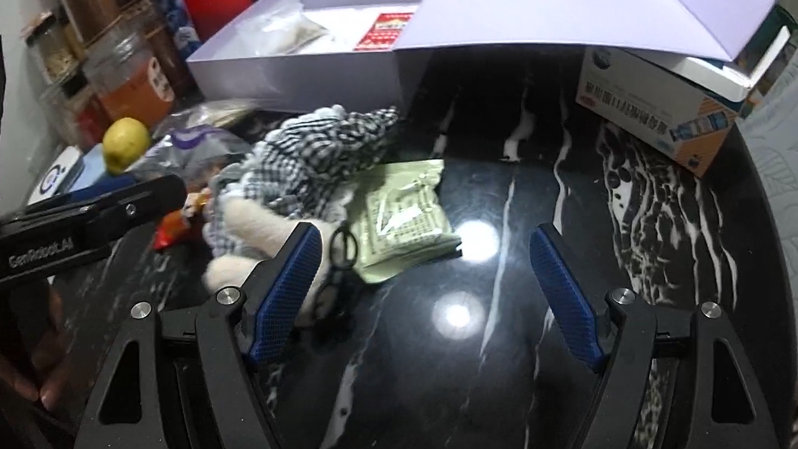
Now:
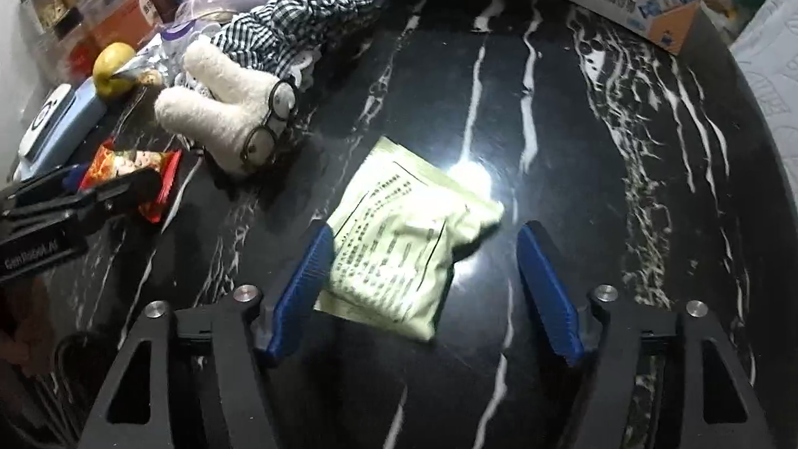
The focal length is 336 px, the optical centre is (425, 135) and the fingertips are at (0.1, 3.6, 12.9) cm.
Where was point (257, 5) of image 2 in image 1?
[278, 114]
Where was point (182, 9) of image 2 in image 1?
[195, 114]
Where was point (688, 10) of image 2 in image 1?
[719, 135]
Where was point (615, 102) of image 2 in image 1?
[639, 245]
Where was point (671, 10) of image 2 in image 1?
[702, 135]
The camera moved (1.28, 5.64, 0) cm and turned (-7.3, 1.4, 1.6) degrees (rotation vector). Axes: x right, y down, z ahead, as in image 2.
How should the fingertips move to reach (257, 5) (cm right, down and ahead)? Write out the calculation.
Match in image 1: (278, 114)
Lens distortion: too large to triangulate
Estimated depth ≈ 25.6 cm
Right of the camera ≈ -15.1 cm
Down from the camera ≈ -11.6 cm
Offset = (right, down, depth) − fingertips = (-15.1, -11.6, 25.6) − (0.1, 3.6, 12.9) = (-15.2, -15.2, 12.7) cm
Between the fingers? no
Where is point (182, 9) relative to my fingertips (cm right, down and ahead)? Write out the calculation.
Match in image 1: (195, 114)
Lens distortion: too large to triangulate
Estimated depth ≈ 19.4 cm
Right of the camera ≈ -18.7 cm
Down from the camera ≈ -9.7 cm
Offset = (right, down, depth) − fingertips = (-18.7, -9.7, 19.4) − (0.1, 3.6, 12.9) = (-18.8, -13.3, 6.5) cm
Between the fingers? no
